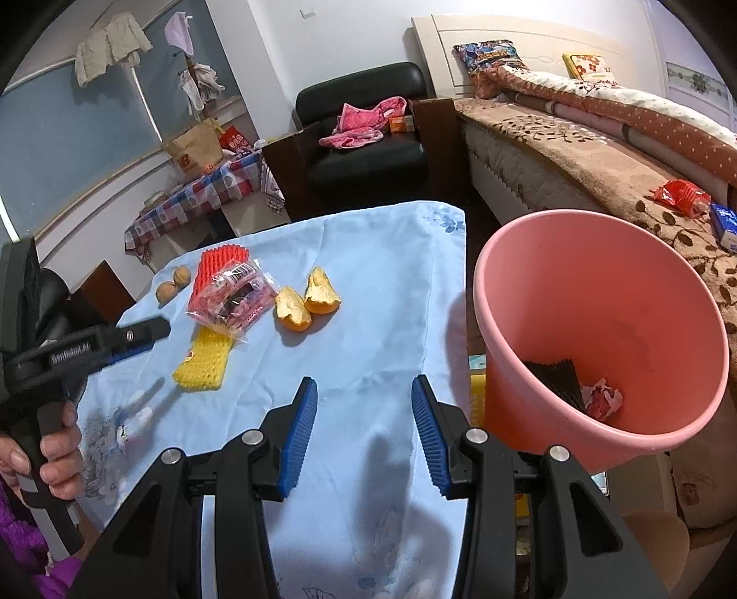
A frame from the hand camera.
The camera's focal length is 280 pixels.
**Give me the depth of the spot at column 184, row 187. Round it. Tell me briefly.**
Estimated at 1.4 metres.

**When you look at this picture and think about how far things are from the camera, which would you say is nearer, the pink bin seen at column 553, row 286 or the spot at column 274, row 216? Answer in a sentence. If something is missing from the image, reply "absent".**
The pink bin seen at column 553, row 286 sits closer.

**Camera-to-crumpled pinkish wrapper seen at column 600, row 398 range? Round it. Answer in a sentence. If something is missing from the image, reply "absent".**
The camera is 0.2 metres from the crumpled pinkish wrapper seen at column 600, row 398.

